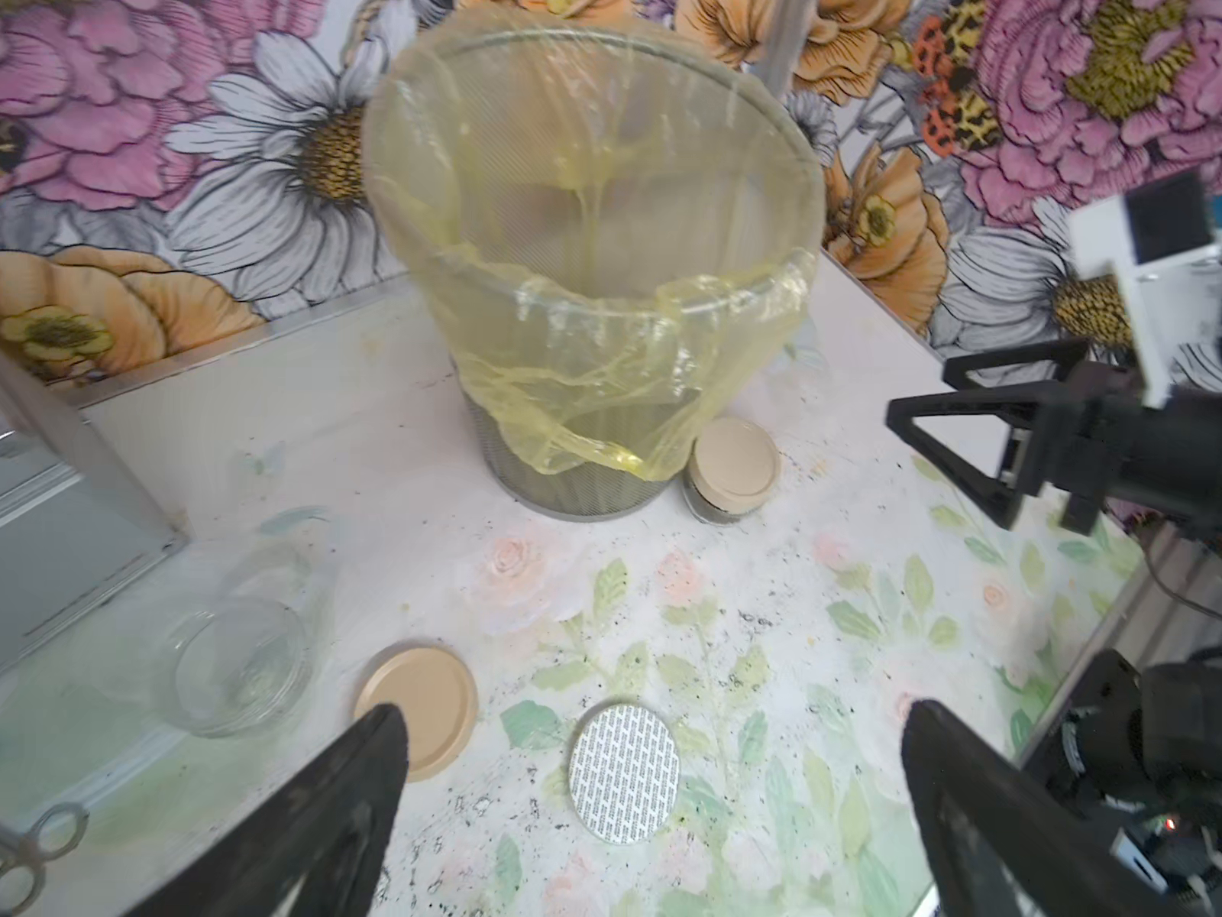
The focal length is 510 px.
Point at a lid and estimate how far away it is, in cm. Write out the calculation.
Pixel: (421, 679)
Endpoints: (384, 663), (460, 751)
Span in the image = √((460 - 384)² + (751 - 663)²) = 116 px
Real span ≈ 8.2 cm
Depth = focal length · real span / span in the image = 510 · 8.2 / 116 = 36.1 cm
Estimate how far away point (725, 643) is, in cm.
44.0
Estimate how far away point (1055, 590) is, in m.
0.52
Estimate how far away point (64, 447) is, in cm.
31.6
